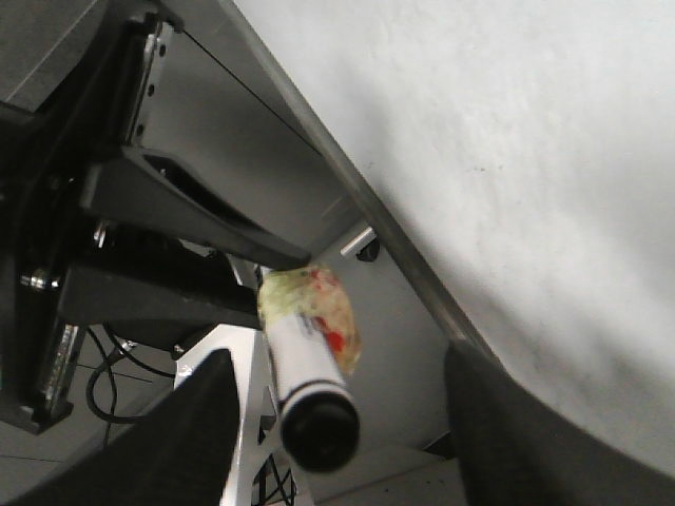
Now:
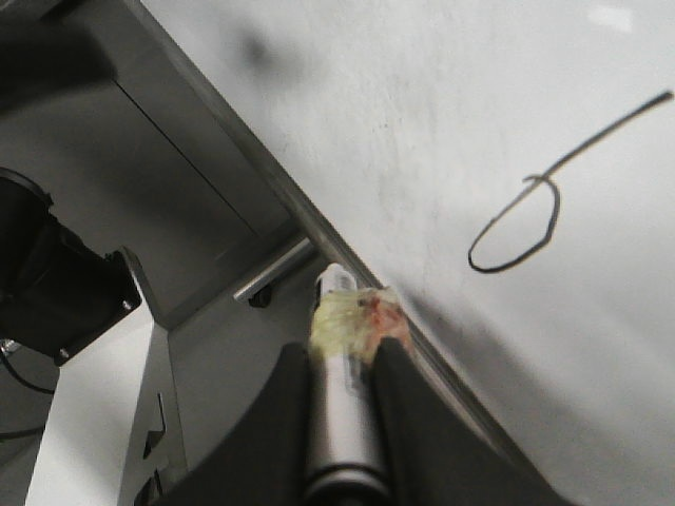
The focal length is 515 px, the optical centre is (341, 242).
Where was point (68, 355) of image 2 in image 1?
[182, 350]
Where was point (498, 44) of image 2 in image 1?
[632, 103]
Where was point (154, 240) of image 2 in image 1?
[260, 202]
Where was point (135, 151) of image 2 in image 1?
[234, 118]
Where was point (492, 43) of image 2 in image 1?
[623, 100]
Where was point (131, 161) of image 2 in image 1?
[231, 129]
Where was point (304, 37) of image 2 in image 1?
[384, 49]
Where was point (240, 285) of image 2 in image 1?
[344, 238]
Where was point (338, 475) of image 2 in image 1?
moved
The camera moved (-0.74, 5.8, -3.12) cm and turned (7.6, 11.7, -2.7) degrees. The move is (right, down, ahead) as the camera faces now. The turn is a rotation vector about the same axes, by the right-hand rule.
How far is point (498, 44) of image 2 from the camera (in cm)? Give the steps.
In image 1: (632, 103)
Lens distortion: small
Corrected for the turn = (632, 103) rotated by (-7.6, -11.7, 2.7) degrees = (505, 193)
Shift in y = 193 - 44 = 149 px
Pixels from centre = 193 - 242 = -49 px
Depth = (focal length × move down - pixels from centre × move ahead) / shift = (515 × 5.8 - (-49) × (-3.12)) / 149 = (2987 - 152.88) / 149 = 2834.12 / 149 = 19.0 cm
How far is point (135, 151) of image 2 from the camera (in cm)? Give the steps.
In image 1: (234, 118)
Lens distortion: small
Corrected for the turn = (234, 118) rotated by (-7.6, -11.7, 2.7) degrees = (127, 175)
Shift in y = 175 - 151 = 24 px
Pixels from centre = 175 - 242 = -67 px
Depth = (focal length × move down - pixels from centre × move ahead) / shift = (515 × 5.8 - (-67) × (-3.12)) / 24 = (2987 - 209.04) / 24 = 2777.96 / 24 = 115.7 cm
